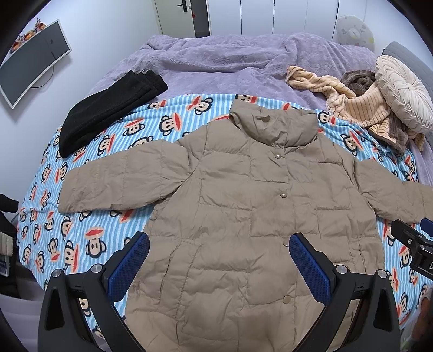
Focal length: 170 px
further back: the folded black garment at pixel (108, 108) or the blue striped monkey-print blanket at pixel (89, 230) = folded black garment
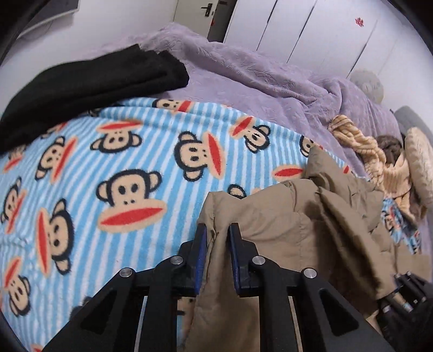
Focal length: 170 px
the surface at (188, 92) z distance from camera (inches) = 12.7
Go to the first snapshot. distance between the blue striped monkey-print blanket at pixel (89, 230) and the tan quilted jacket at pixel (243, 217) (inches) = 14.7
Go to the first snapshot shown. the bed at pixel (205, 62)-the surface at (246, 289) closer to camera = surface at (246, 289)
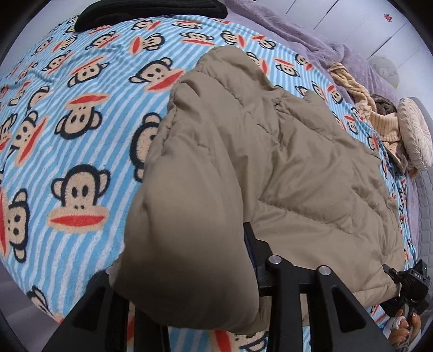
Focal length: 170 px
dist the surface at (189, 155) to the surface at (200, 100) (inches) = 2.4
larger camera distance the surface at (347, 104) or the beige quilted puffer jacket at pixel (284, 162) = surface at (347, 104)
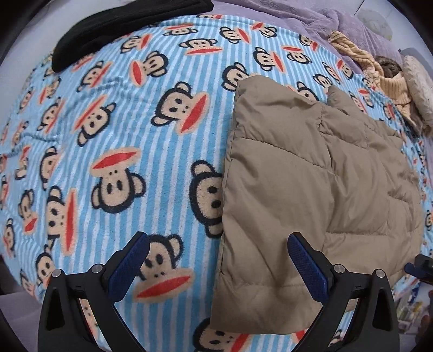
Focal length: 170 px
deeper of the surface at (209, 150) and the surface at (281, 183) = surface at (209, 150)
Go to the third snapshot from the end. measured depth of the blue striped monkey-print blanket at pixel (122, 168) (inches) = 6.9
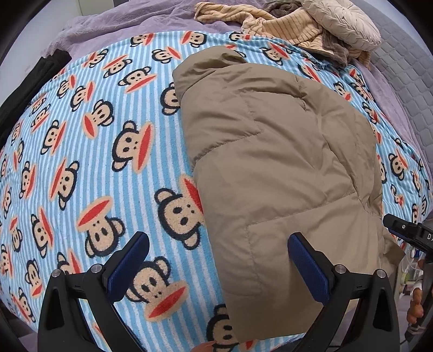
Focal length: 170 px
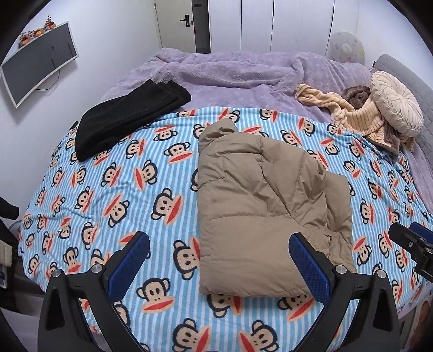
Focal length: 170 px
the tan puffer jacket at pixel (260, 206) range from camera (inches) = 10.2
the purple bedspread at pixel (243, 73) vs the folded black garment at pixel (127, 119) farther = purple bedspread
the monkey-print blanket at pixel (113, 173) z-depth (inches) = 16.4
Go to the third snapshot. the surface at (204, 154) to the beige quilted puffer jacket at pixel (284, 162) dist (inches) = 3.5
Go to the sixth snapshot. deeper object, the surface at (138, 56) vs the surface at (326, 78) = surface at (138, 56)
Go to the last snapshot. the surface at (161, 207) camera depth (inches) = 14.4
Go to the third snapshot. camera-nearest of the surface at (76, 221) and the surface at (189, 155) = surface at (189, 155)
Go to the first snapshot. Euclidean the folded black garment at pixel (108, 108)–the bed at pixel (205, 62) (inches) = 17.1
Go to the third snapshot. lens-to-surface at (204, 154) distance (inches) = 3.3
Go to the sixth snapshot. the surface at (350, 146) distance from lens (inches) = 18.3
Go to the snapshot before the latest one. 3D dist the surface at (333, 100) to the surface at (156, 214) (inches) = 10.2
